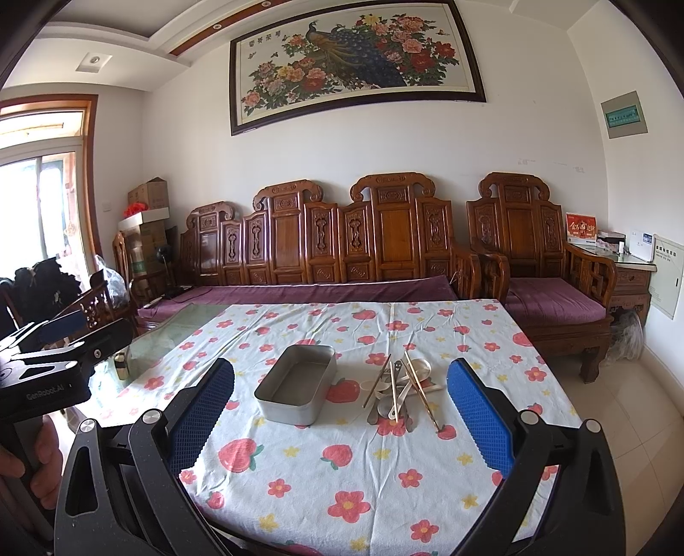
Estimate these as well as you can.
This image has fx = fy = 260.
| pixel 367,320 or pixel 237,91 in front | pixel 367,320 |
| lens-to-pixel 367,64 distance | 4.1 feet |
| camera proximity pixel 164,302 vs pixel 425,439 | pixel 425,439 |
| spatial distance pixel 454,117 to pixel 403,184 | 1.9 feet |
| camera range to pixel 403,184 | 4.8 feet |
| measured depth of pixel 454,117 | 4.2 feet |
